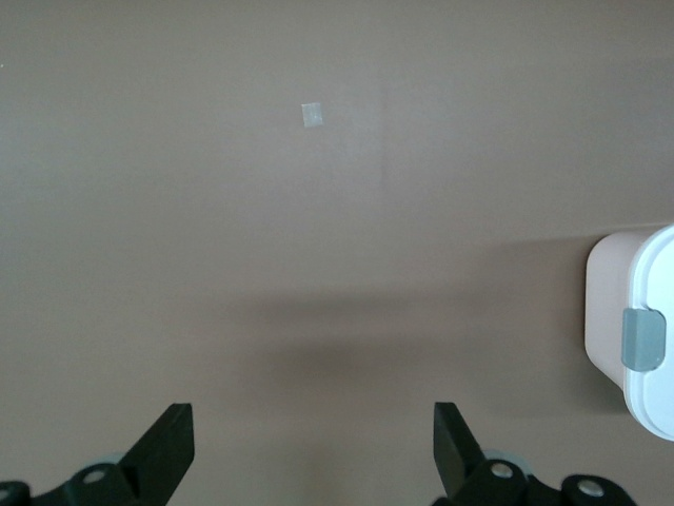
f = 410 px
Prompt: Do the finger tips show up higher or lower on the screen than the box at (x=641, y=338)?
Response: lower

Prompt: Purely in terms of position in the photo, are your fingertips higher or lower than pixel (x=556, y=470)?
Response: higher

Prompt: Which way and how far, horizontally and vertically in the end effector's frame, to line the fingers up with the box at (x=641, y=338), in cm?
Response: 32.5 cm to the right, 4.5 cm down

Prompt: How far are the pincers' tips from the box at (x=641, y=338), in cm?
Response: 41.6 cm

